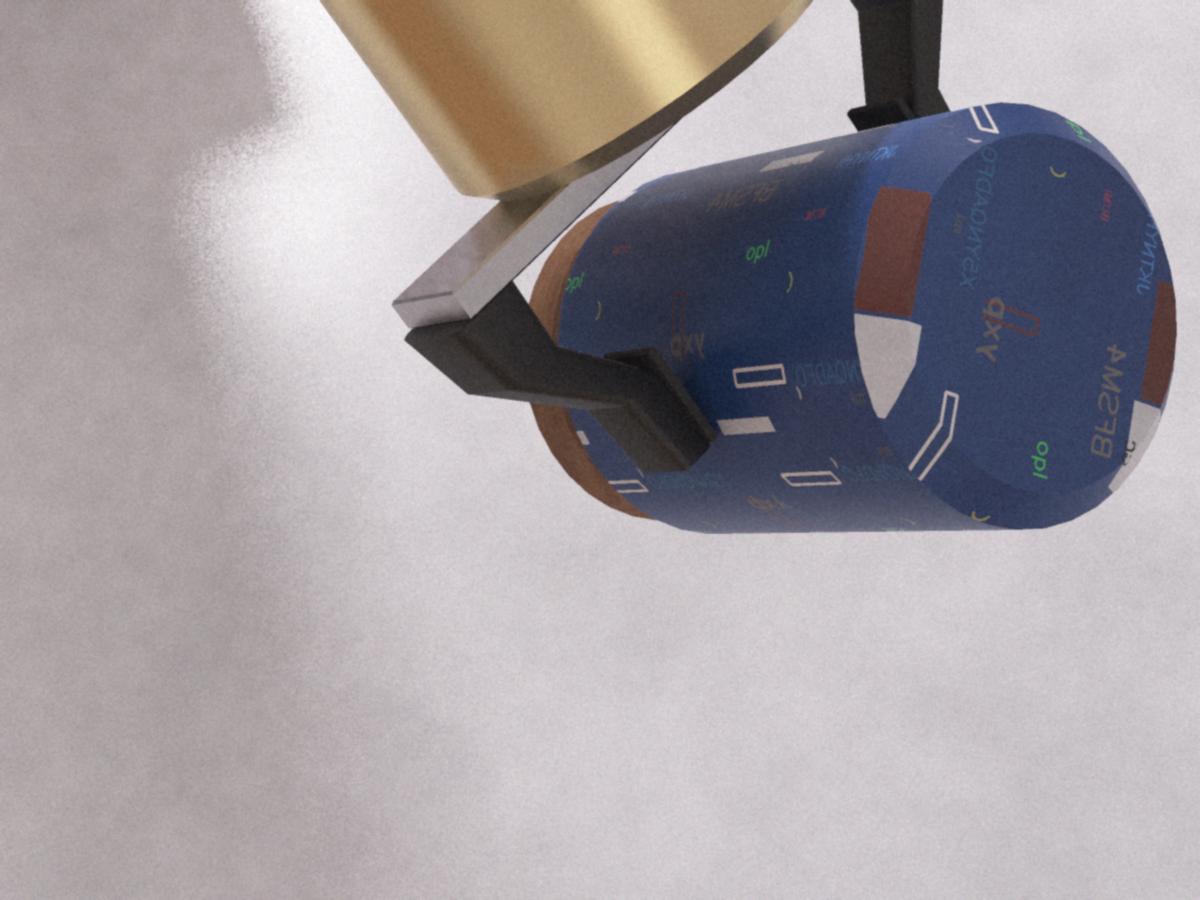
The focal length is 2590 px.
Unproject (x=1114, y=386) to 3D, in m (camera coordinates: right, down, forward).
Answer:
(0.087, -0.011, 0.437)

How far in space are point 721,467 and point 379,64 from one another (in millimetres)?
94

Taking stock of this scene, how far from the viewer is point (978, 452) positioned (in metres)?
0.421

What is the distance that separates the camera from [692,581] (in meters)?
0.672

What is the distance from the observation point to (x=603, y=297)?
1.573 feet

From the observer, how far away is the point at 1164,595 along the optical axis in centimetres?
67.0

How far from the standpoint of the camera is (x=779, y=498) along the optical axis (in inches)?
18.04

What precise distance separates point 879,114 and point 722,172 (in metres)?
0.034

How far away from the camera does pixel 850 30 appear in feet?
2.513

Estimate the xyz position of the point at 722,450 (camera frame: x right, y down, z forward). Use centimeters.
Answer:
(2.2, 0.0, 45.8)

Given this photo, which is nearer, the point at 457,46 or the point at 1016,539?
the point at 457,46

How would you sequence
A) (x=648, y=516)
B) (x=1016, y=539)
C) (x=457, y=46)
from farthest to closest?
(x=1016, y=539) > (x=648, y=516) > (x=457, y=46)

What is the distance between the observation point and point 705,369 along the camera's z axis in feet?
1.481

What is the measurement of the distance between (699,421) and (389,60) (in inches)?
3.24

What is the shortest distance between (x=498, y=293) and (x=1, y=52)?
381 millimetres

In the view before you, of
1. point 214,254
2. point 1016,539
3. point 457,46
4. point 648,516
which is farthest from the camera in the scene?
point 214,254

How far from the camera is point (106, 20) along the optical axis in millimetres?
768

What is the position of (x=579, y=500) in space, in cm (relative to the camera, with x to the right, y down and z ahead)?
(-0.5, 1.3, 68.5)

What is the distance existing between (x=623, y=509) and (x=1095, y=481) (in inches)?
4.46

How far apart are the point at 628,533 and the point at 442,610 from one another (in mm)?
53

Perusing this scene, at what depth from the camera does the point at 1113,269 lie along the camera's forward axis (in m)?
0.438

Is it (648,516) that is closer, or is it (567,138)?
(567,138)
